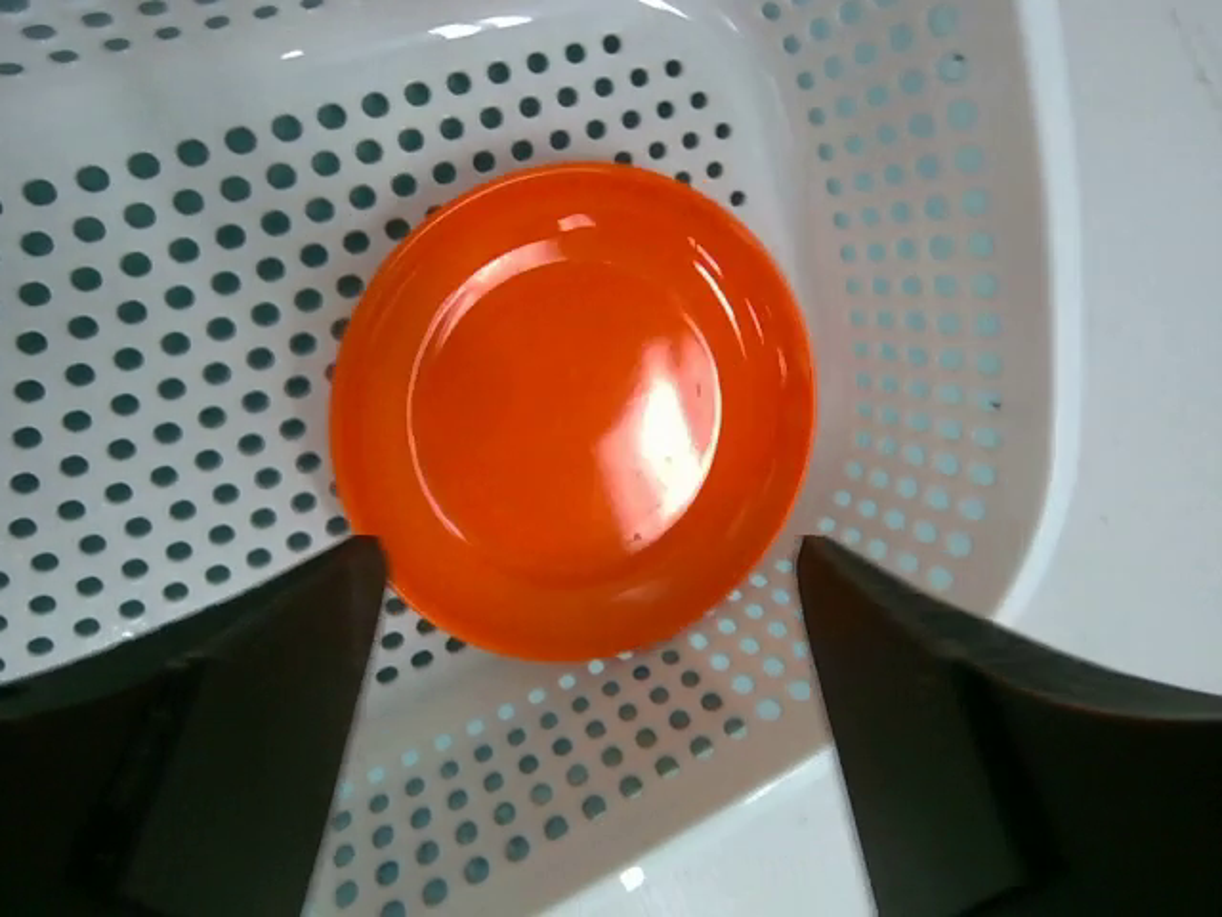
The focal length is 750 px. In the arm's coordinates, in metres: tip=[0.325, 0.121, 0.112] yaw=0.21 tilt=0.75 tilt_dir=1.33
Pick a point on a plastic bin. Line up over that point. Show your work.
Plastic bin: pixel (917, 287)
Where the gripper would land: (499, 470)
Gap right in the picture ≈ 0.123 m
Gap up in the picture ≈ 0.051 m
Picture right, in the arm's axes = (cos(yaw), sin(yaw)) = (cos(0.21), sin(0.21)) = (0.978, 0.208)
Picture up, in the arm's axes = (-sin(yaw), cos(yaw)) = (-0.208, 0.978)
Move = gap right × picture right + gap up × picture up = 0.123 × (0.978, 0.208) + 0.051 × (-0.208, 0.978) = (0.110, 0.075) m
Target = tip + move = (0.325, 0.121) + (0.110, 0.075) = (0.435, 0.196) m
Length of the move = √(0.110² + 0.075²) = 0.133 m
Lined up before the move (within 0.02 m)? 0.133 ≥ 0.02, so no
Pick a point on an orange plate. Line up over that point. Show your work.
Orange plate: pixel (573, 407)
Where the gripper would land: (499, 470)
Gap right in the picture ≈ 0.022 m
Gap up in the picture ≈ 0.018 m
Picture right, in the arm's axes = (cos(yaw), sin(yaw)) = (cos(0.21), sin(0.21)) = (0.978, 0.208)
Picture up, in the arm's axes = (-sin(yaw), cos(yaw)) = (-0.208, 0.978)
Move = gap right × picture right + gap up × picture up = 0.022 × (0.978, 0.208) + 0.018 × (-0.208, 0.978) = (0.018, 0.022) m
Target = tip + move = (0.325, 0.121) + (0.018, 0.022) = (0.343, 0.143) m
Length of the move = √(0.018² + 0.022²) = 0.028 m
Lined up before the move (within 0.02 m)? 0.028 ≥ 0.02, so no
